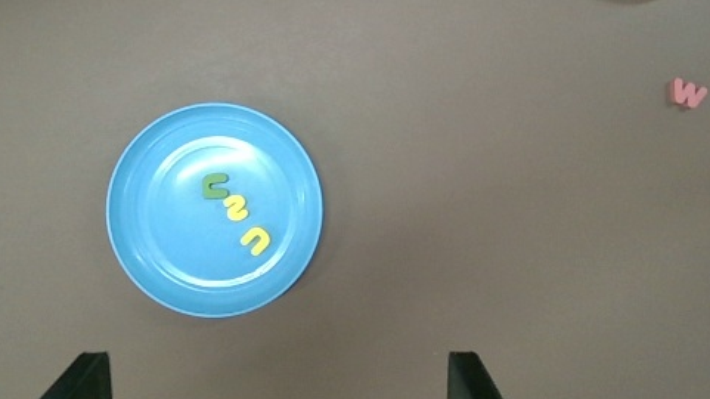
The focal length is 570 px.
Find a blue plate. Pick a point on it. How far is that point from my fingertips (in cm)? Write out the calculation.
Where the fingertips would meet: pixel (281, 364), depth ≈ 16.4 cm
Blue plate: pixel (216, 194), depth ≈ 54.8 cm
Forward = object depth - fingertip depth = 54.8 - 16.4 = 38.4 cm
Right of the fingertips ≈ -8.6 cm
Down from the fingertips ≈ -1.8 cm
Straight-line distance = √(forward² + right² + down²) = √(38.4² + (-8.6)² + (-1.8)²) = 39.4 cm
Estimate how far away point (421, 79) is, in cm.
56.2
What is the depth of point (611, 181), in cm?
57.1
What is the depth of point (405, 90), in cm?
56.1
